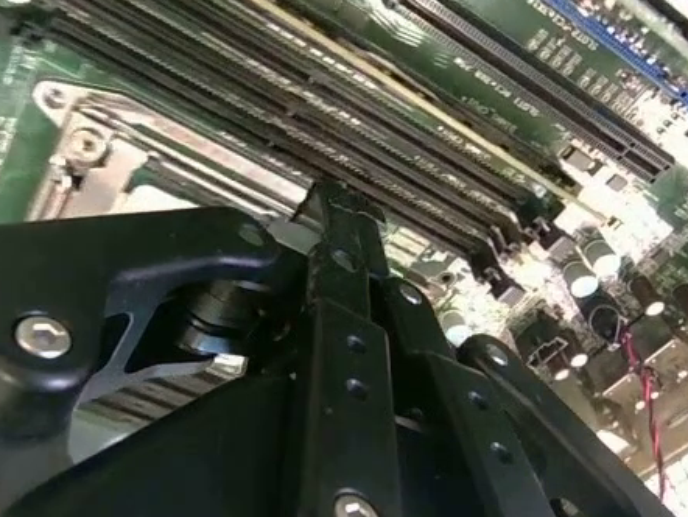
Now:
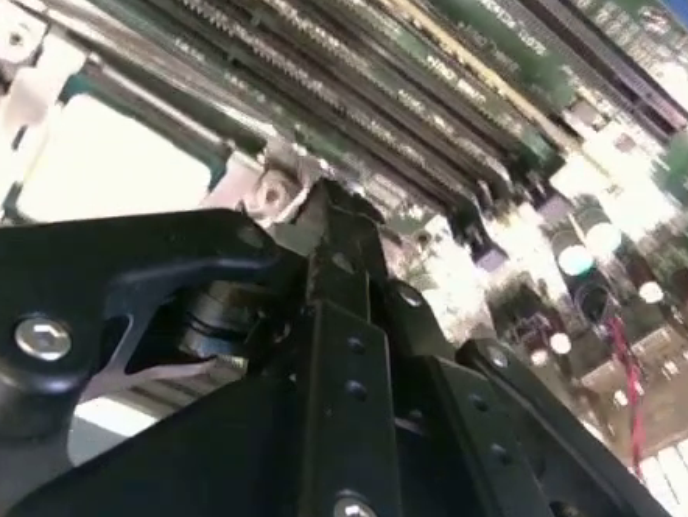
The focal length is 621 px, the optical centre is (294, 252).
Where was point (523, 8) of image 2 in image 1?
[515, 83]
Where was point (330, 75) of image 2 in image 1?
[354, 149]
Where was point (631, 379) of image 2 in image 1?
[646, 387]
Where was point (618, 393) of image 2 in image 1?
[639, 403]
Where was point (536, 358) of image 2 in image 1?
[558, 376]
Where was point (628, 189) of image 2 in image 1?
[625, 221]
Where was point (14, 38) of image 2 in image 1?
[86, 143]
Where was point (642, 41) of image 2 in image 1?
[621, 98]
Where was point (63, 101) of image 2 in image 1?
[127, 192]
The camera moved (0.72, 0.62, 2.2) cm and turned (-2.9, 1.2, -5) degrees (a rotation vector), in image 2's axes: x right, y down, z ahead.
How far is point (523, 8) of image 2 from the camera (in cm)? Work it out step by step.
Match in image 1: (515, 83)
Lens distortion: small
Corrected for the turn = (515, 83) rotated by (2.9, -1.2, 5) degrees = (519, 70)
Shift in y = 70 - 8 = 62 px
Pixels from centre = 70 - 252 = -182 px
Depth = (focal length · move down - pixels from centre · move ahead) / shift = (621 · 0.62 - (-182) · 2.2) / 62 = (385.02 - (-400.4)) / 62 = 785.42 / 62 = 12.7 cm
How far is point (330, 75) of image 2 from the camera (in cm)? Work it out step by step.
Match in image 1: (354, 149)
Lens distortion: small
Corrected for the turn = (354, 149) rotated by (2.9, -1.2, 5) degrees = (352, 122)
Shift in y = 122 - 75 = 47 px
Pixels from centre = 122 - 252 = -130 px
Depth = (focal length · move down - pixels from centre · move ahead) / shift = (621 · 0.62 - (-130) · 2.2) / 47 = (385.02 - (-286)) / 47 = 671.02 / 47 = 14.3 cm
